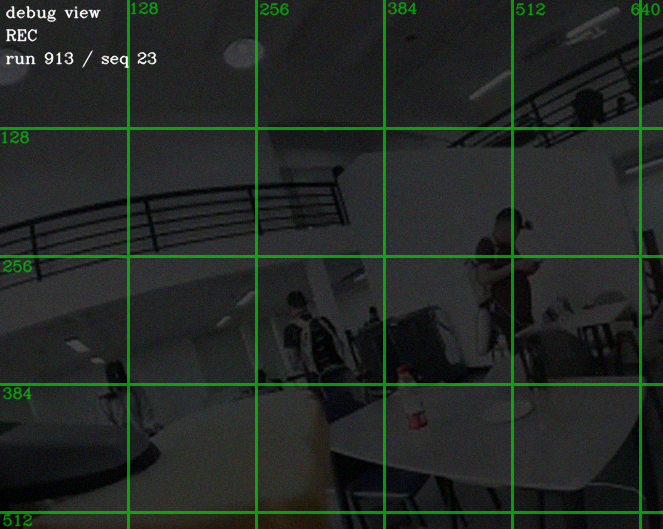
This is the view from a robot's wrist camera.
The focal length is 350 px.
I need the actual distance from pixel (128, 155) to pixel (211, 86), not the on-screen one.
Approx. 1.62m.
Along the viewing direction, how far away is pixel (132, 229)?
Approx. 4.50m.
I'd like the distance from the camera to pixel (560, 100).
Approx. 4.38m.
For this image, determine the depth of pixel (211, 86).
Approx. 5.37m.
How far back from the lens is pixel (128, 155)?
Approx. 4.77m.
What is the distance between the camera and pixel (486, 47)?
Approx. 5.58m.
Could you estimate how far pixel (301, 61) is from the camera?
Approx. 6.19m.
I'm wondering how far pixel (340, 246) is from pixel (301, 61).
Approx. 3.44m.
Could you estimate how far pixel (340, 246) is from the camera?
Approx. 5.62m.
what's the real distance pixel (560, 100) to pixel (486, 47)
Approx. 1.93m.
